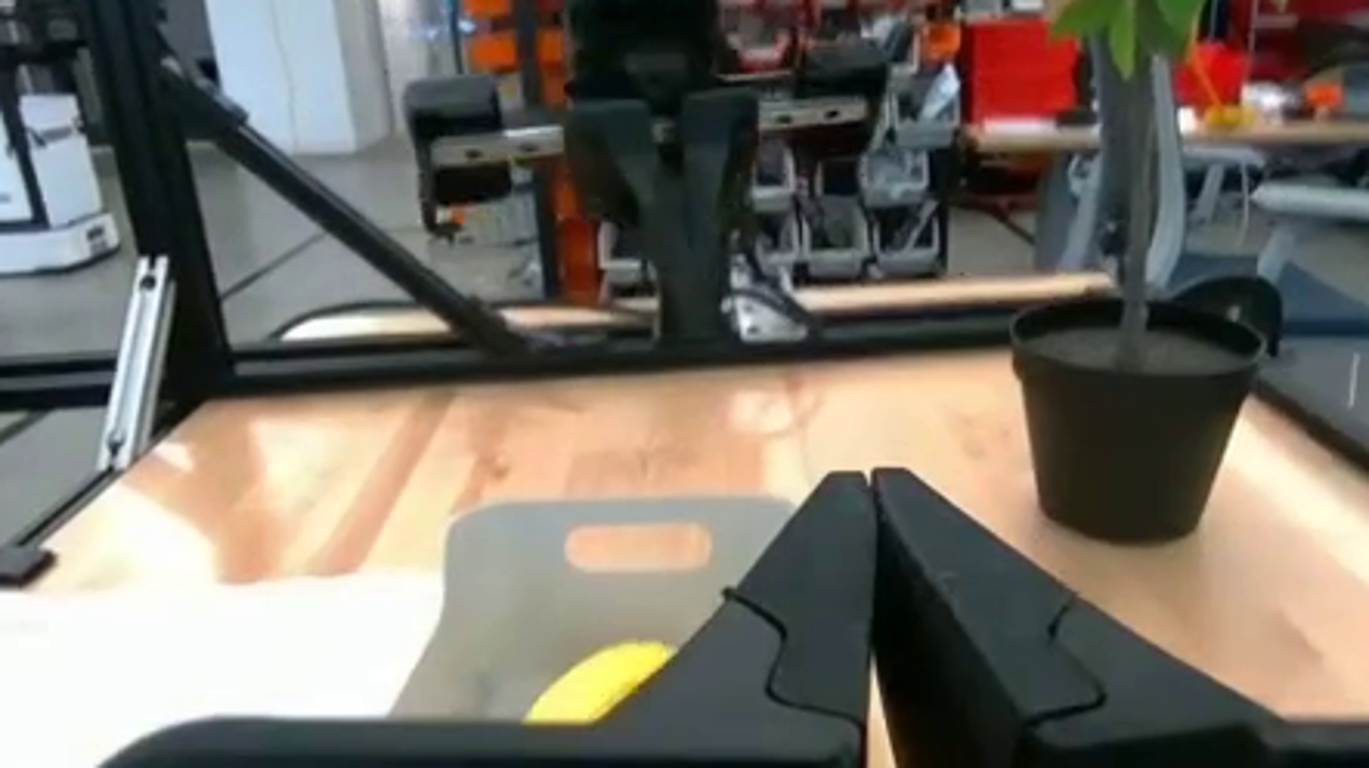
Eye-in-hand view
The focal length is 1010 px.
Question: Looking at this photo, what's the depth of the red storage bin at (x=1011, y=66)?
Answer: 2.55 m

